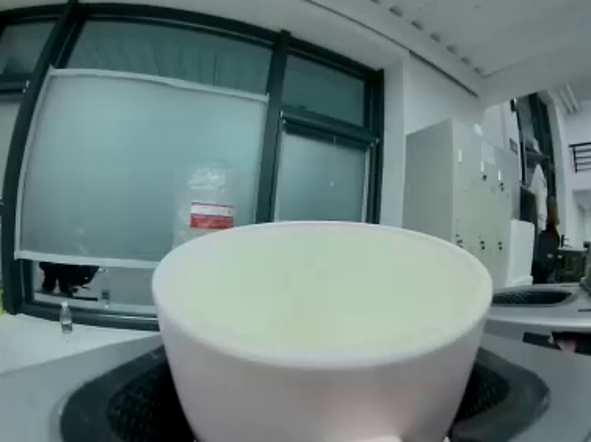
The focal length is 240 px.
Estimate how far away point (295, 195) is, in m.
1.660
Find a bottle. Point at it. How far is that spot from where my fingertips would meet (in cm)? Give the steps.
Where the fingertips would meet: pixel (332, 326), depth ≈ 11.0 cm
Bottle: pixel (209, 215), depth ≈ 87.0 cm
Forward = object depth − fingertip depth = 87.0 − 11.0 = 76.0 cm
Right of the fingertips ≈ -42.2 cm
Down from the fingertips ≈ -6.1 cm
Distance = √(forward² + right² + down²) = √(76.0² + (-42.2)² + (-6.1)²) = 87.1 cm
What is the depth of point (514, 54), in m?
1.566
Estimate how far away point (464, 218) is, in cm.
129.2
